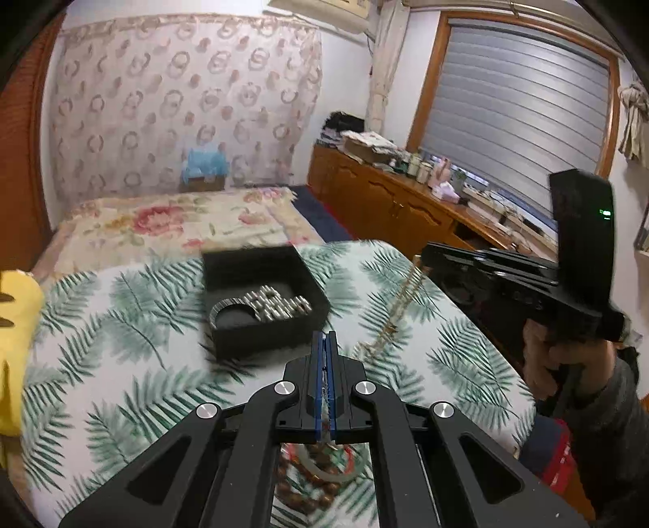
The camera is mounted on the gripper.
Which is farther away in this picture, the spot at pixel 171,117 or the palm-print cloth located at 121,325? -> That's the spot at pixel 171,117.
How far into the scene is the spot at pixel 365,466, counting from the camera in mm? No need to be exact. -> It's roughly 182 millimetres from the lens.
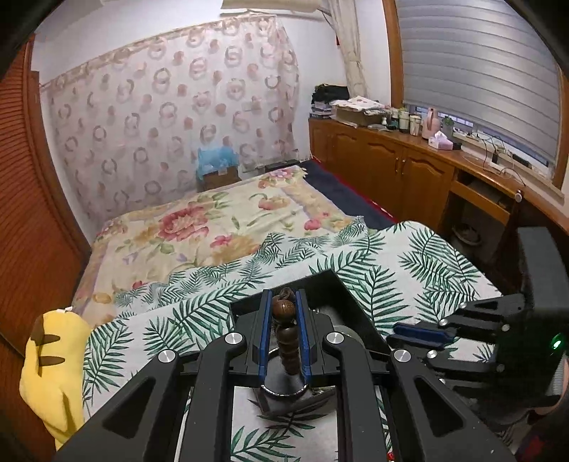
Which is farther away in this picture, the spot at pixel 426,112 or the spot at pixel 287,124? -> That's the spot at pixel 287,124.
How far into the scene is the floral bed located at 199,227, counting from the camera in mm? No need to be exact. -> It's roughly 972 millimetres from the lens.
